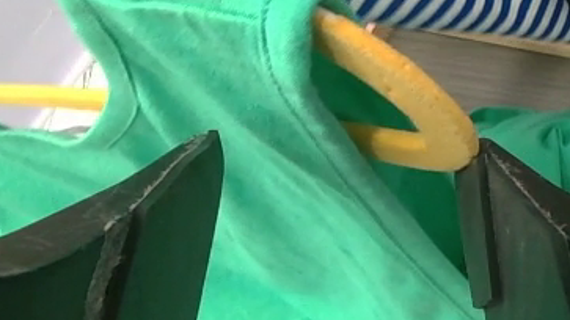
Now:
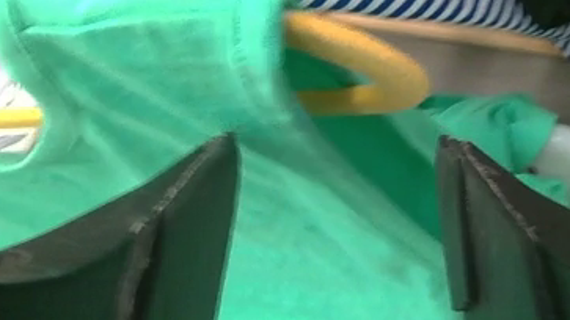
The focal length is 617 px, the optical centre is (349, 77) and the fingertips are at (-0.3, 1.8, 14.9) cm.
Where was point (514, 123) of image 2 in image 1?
[569, 144]
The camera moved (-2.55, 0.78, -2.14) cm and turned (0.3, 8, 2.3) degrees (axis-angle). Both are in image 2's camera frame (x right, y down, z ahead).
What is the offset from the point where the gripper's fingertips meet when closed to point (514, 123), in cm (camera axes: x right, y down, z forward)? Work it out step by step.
Match in image 1: (569, 144)
Lens distortion: small
With the camera's turn undone = (569, 144) rotated by (-0.3, -8, -2.3) degrees = (478, 138)
Disparity in x = 478 - 514 = -36 px
Pixels from centre = 478 - 349 = 129 px
Depth = (focal length × move right - pixels from centre × move ahead) / disparity = (617 × (-2.55) - 129 × (-2.14)) / (-36) = (-1573.35 - (-276.06)) / (-36) = -1297.29 / (-36) = 36.0 cm
Right of the camera = (x - centre x) × depth / focal length = (514 - 349) × 36.0 / 617 = 9.6 cm
Down from the camera = (y - centre y) × depth / focal length = (123 - 77) × 36.0 / 617 = 2.7 cm
From the fingertips = (right, down, depth) - fingertips = (9.6, 2.7, 36.0) - (-0.3, 1.8, 14.9) = (9.9, 0.9, 21.1) cm
Would closing now pinch that exact spot? no
